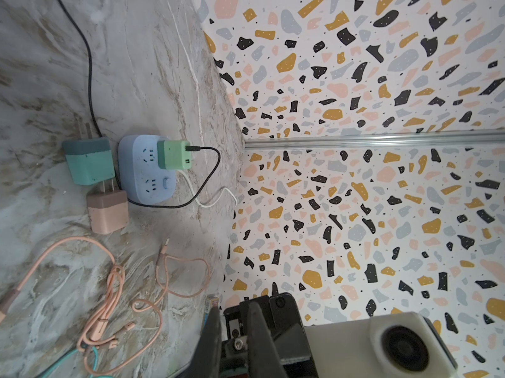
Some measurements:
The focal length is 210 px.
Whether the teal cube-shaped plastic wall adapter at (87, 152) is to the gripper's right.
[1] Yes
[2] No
[2]
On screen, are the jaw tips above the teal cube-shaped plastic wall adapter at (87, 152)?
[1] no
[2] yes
[1]
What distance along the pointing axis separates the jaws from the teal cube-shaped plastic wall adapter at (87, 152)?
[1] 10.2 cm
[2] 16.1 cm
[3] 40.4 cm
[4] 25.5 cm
[2]
